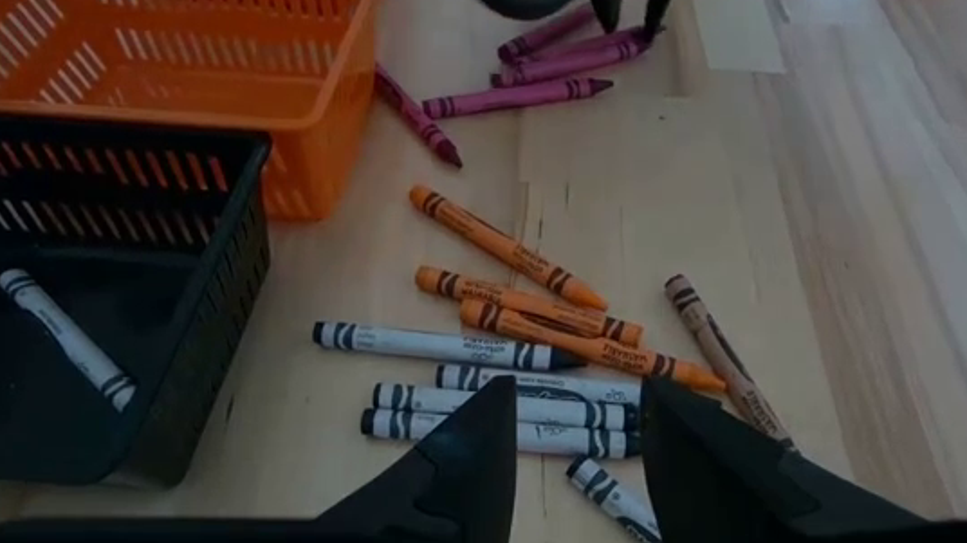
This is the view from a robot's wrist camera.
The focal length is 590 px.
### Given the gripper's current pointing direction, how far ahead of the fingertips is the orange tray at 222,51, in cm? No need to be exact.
20

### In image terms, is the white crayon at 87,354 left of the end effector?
Yes.

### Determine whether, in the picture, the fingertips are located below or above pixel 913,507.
Above.

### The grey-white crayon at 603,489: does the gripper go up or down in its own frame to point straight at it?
down

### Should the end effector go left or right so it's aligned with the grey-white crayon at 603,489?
right

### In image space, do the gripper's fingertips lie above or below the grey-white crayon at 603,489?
Above.

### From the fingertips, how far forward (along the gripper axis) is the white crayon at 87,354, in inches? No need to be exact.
3

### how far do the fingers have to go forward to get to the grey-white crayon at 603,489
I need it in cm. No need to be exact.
4

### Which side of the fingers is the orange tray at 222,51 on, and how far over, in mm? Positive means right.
-154

